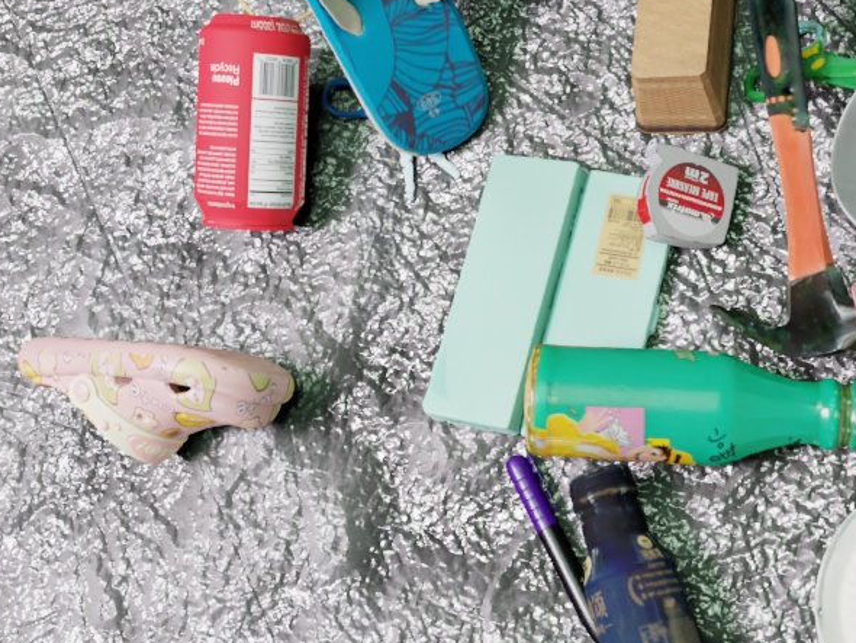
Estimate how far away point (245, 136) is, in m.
0.876
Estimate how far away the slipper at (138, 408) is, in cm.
88.4
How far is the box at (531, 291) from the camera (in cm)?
86.5
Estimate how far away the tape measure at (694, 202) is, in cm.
85.0
